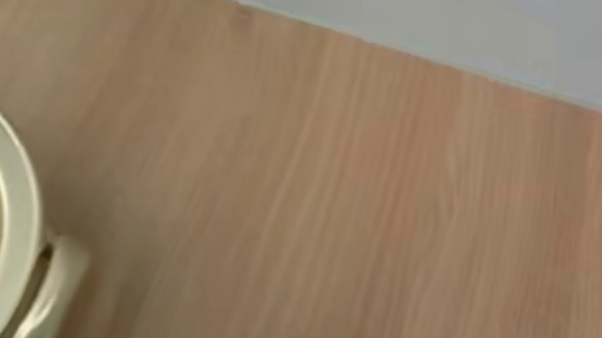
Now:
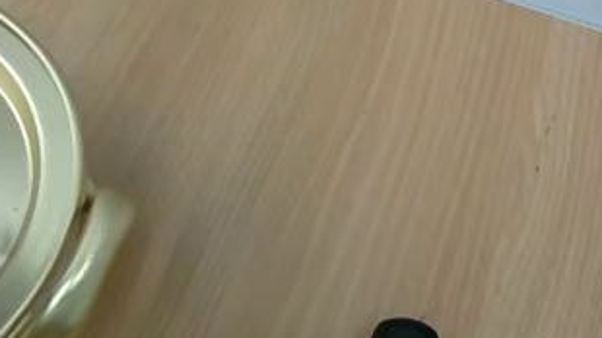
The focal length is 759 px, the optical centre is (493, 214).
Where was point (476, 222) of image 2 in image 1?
[396, 256]
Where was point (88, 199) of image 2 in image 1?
[48, 245]
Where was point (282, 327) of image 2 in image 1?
out of view
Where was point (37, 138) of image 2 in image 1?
[0, 193]
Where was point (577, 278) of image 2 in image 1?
[487, 304]
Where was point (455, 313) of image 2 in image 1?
out of view
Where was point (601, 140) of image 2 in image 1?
[507, 181]
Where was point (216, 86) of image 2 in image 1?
[158, 139]
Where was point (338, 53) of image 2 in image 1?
[270, 107]
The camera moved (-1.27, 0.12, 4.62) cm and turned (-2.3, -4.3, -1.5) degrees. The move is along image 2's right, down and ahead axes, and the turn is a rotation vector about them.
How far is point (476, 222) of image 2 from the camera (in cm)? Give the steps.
In image 1: (396, 256)
Lens distortion: small
Corrected for the turn = (396, 256) rotated by (2.3, 4.3, 1.5) degrees = (453, 224)
Disparity in x = 453 − 476 = -23 px
Pixels from centre = 453 − 493 = -40 px
Depth = (focal length × move right − pixels from centre × move ahead) / disparity = (759 × (-1.27) − (-40) × 4.62) / (-23) = (-963.93 − (-184.8)) / (-23) = -779.13 / (-23) = 33.9 cm
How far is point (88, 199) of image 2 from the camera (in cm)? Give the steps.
In image 1: (48, 245)
Lens distortion: small
Corrected for the turn = (48, 245) rotated by (2.3, 4.3, 1.5) degrees = (121, 203)
Disparity in x = 121 − 88 = 33 px
Pixels from centre = 121 − 493 = -372 px
Depth = (focal length × move right − pixels from centre × move ahead) / disparity = (759 × (-1.27) − (-372) × 4.62) / 33 = (-963.93 − (-1718.64)) / 33 = 754.71 / 33 = 22.9 cm
